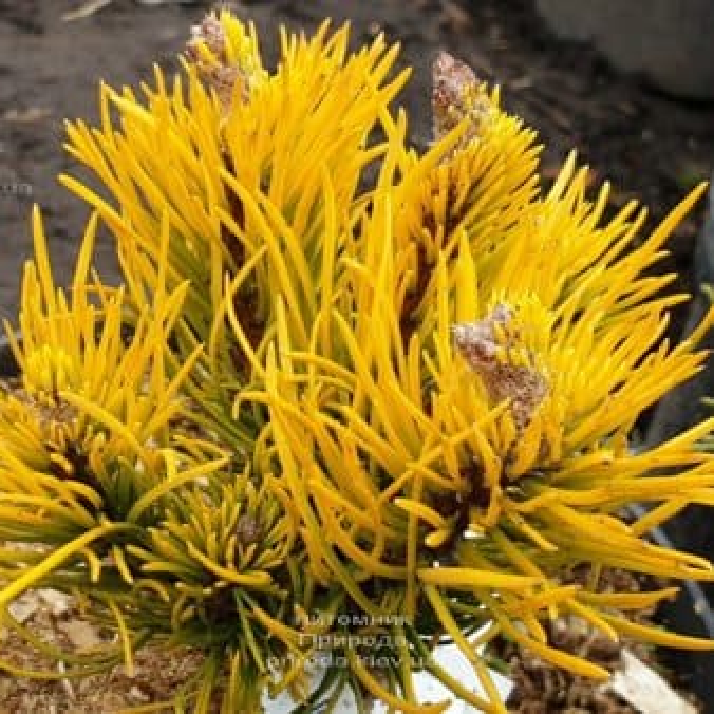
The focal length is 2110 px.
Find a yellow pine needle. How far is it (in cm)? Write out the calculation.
Location: (476, 579)
Edges: (417, 573), (539, 581)
Apparent size = √((539 - 417)² + (581 - 573)²) = 122 px
Actual size ≈ 2.6 cm
Distance from the camera = focal length · actual size / apparent size = 2110 · 2.6 / 122 = 45.0 cm
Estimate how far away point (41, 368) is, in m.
0.46
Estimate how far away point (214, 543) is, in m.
0.49
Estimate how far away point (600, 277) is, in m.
0.51
